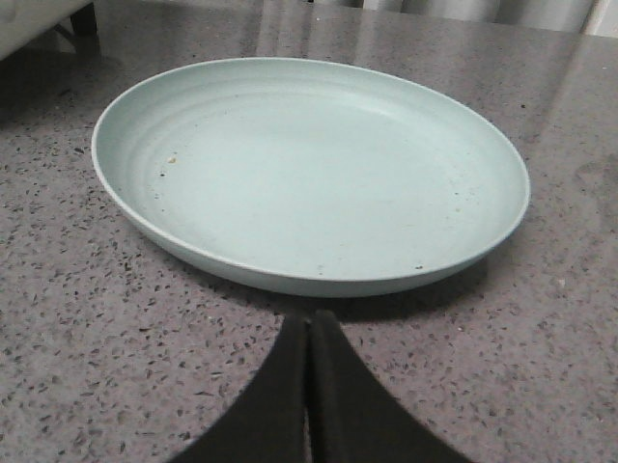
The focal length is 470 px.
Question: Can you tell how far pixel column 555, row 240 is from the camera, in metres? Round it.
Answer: 0.23 m.

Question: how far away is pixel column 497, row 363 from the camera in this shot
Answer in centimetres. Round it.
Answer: 17 cm.

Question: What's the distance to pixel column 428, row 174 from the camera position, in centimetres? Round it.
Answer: 26 cm.

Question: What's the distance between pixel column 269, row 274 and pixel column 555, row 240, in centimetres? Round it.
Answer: 16 cm.

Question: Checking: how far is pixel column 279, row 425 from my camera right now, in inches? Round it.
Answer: 3 in.

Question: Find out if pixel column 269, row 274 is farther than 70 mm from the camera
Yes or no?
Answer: Yes.

